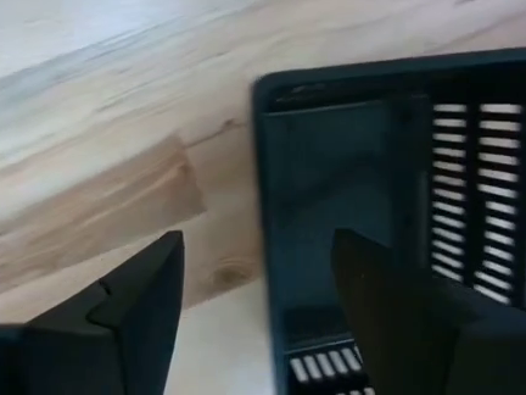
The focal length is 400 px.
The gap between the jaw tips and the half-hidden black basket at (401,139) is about 12.6 cm.
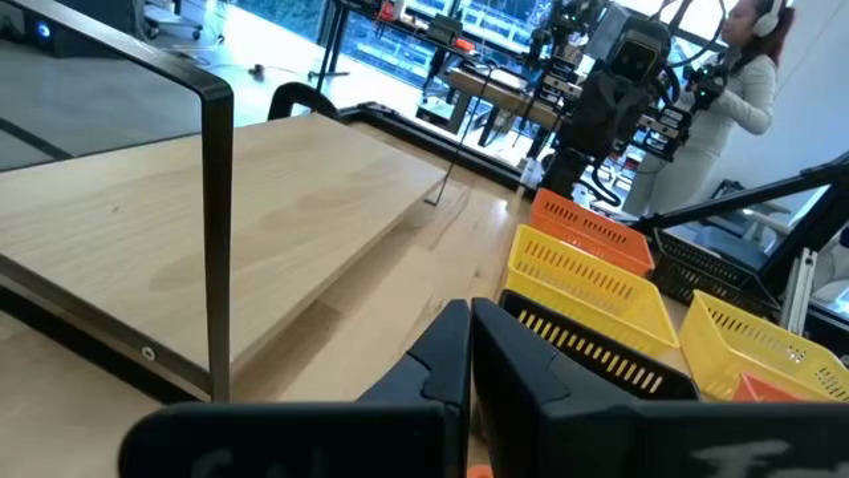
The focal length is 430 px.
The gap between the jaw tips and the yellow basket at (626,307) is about 39.1 cm.
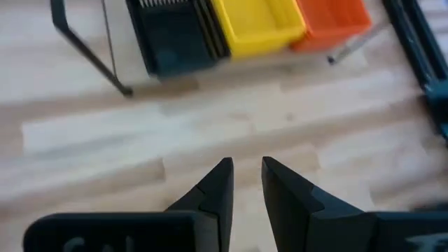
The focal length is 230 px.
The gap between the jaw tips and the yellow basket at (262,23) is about 33.8 cm.
